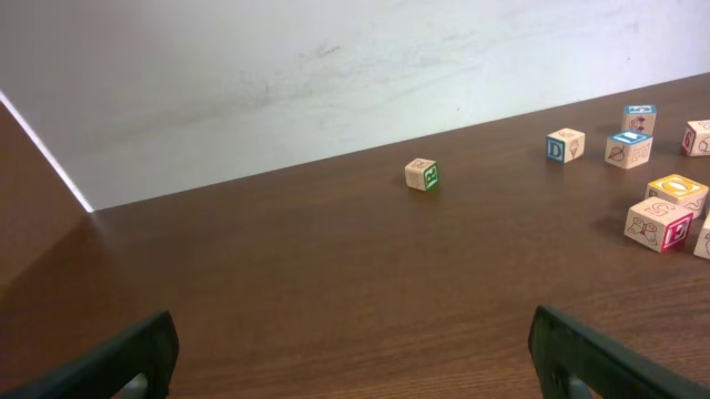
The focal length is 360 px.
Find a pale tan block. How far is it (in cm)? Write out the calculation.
Position in the image: (657, 227)
Endpoints: (648, 246), (667, 202)
Apparent span = √((667 − 648)² + (246 − 202)²) = 48 px
Physical span ≈ 3.9 cm
Depth = focal length × physical span ÷ apparent span = 360 × 3.9 ÷ 48 = 29.2 cm
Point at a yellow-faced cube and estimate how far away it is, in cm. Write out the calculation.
Position in the image: (423, 167)
Endpoints: (405, 174), (438, 174)
Apparent span = 438 − 405 = 33 px
Physical span ≈ 4.3 cm
Depth = focal length × physical span ÷ apparent span = 360 × 4.3 ÷ 33 = 46.9 cm
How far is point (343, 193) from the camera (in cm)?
51.1
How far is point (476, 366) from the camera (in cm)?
25.0
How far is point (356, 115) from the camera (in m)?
0.59
